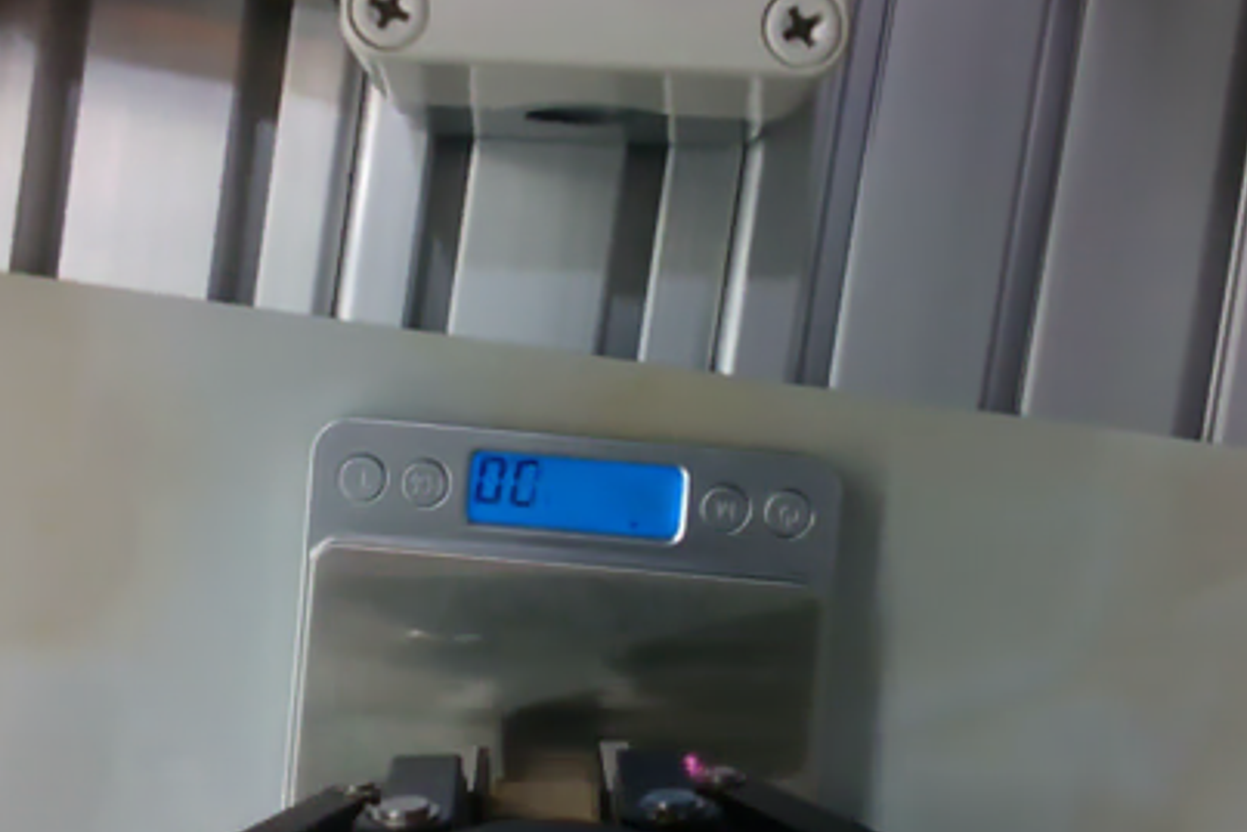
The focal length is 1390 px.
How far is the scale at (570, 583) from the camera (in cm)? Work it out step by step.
Physical size ≈ 10.0 cm
Opposite edges: (304, 606), (819, 646)
Apparent size = √((819 − 304)² + (646 − 606)²) = 517 px
Distance = focal length × physical size ÷ apparent size = 1390 × 10.0 ÷ 517 = 26.9 cm
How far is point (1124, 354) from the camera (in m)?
0.284
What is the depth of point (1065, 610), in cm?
28.2
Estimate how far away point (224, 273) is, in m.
0.281
